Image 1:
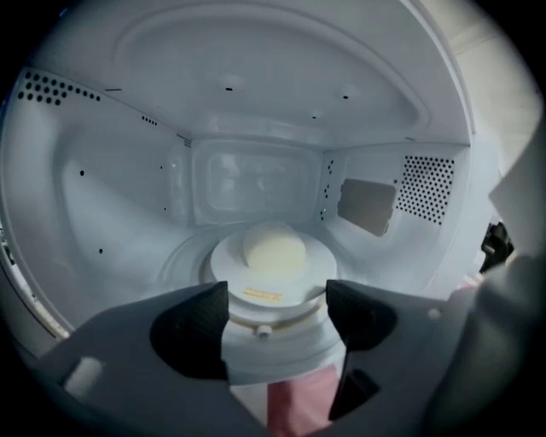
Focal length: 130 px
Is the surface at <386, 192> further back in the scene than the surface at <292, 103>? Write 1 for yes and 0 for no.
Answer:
1
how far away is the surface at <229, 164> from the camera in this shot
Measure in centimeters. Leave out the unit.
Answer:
24.2
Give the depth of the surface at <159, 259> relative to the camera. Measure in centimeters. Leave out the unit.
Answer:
13.2
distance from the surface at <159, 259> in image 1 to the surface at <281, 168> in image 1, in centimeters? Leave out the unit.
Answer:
26.9
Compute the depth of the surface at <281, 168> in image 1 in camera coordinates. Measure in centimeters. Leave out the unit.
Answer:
26.8
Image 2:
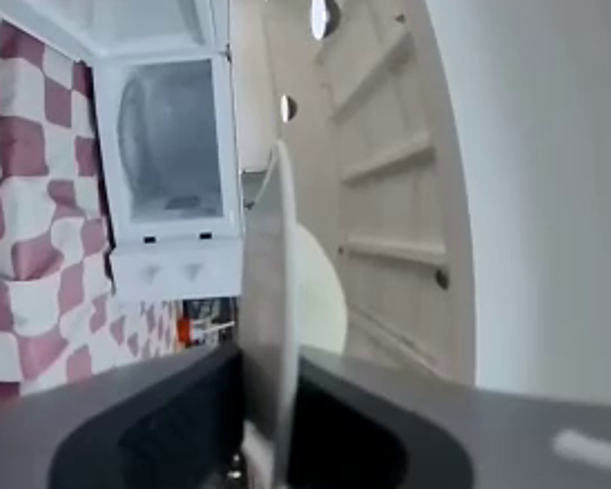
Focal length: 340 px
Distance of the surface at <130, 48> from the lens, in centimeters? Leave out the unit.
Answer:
41.0
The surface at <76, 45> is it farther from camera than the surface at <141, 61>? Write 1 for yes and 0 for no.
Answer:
0
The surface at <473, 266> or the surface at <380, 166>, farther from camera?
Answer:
surface at <380, 166>
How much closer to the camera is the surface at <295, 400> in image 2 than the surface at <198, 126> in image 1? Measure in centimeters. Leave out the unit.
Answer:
6.7
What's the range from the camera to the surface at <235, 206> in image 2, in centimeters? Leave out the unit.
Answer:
62.4
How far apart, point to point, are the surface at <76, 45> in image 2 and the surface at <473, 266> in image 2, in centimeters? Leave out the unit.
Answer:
193.4
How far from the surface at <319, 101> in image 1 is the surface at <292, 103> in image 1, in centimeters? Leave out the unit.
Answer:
3.1
